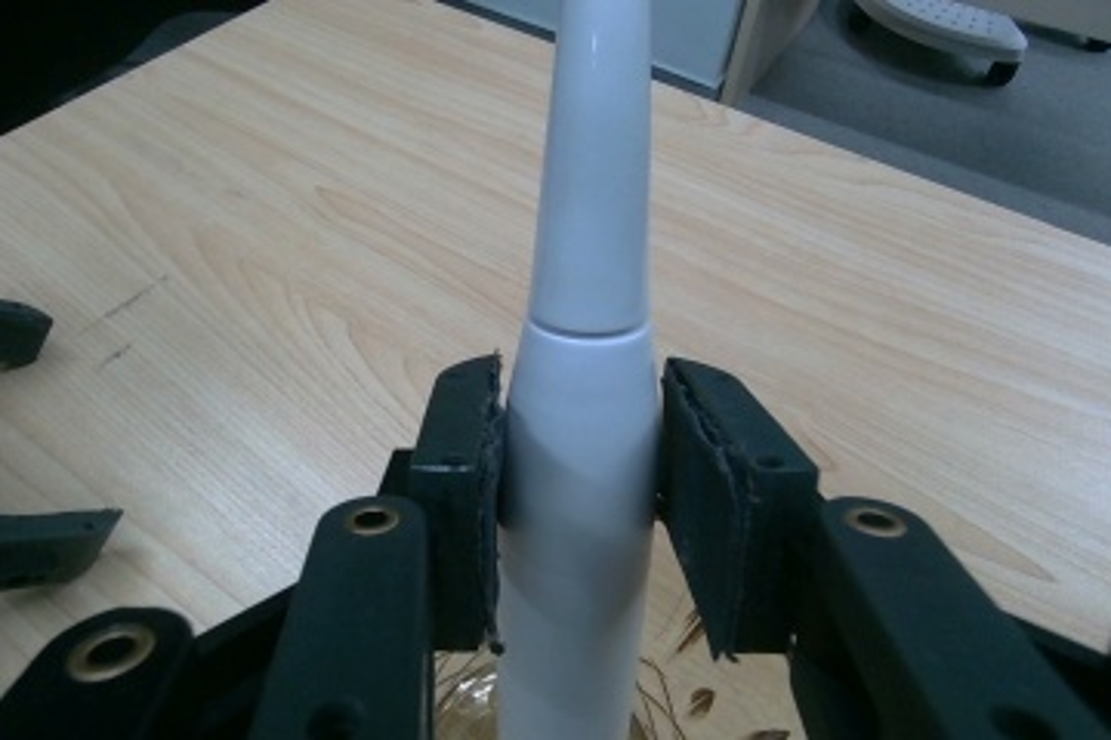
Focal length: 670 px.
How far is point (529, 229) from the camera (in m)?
0.306
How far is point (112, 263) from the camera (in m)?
0.289
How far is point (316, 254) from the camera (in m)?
0.294
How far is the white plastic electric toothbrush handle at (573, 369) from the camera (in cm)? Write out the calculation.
Physical size ≈ 1.9 cm
Edges: (513, 365), (655, 375)
Size in pixels = √((655 − 513)² + (375 − 365)²) = 142 px
Distance = focal length × physical size / size in pixels = 670 × 1.9 / 142 = 9.0 cm
